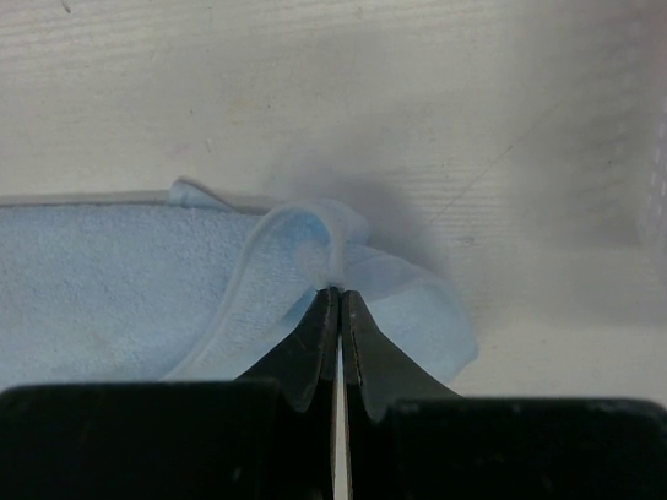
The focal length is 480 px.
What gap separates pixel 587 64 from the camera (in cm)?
20.5

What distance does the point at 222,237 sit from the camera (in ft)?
0.781

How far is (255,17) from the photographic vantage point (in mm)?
202

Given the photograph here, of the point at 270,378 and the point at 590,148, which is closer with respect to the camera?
the point at 270,378

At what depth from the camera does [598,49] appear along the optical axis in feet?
0.665

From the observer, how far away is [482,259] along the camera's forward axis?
0.800ft

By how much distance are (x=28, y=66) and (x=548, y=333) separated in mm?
286

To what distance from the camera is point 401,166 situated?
0.226m

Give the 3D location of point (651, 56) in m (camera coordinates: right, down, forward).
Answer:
(0.139, -0.084, 0.203)

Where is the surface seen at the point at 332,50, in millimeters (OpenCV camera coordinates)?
(0, -86, 206)

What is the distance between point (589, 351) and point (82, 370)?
0.933 feet

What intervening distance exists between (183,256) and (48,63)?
105 millimetres

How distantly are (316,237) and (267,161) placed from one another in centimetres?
4.2

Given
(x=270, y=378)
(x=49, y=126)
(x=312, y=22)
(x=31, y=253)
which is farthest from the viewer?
(x=31, y=253)

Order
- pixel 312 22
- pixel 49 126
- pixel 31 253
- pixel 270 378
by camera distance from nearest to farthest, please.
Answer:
pixel 270 378, pixel 312 22, pixel 49 126, pixel 31 253

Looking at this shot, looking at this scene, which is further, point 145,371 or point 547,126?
point 145,371

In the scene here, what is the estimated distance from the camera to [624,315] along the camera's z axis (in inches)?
10.06

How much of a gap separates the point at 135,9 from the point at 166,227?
0.098 meters

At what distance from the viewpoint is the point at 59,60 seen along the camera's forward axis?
0.211 metres

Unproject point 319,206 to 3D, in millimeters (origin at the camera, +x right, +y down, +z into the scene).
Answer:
(-6, -20, 226)

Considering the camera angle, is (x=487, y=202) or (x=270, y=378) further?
(x=487, y=202)

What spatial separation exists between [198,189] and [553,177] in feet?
0.558

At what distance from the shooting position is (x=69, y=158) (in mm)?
228
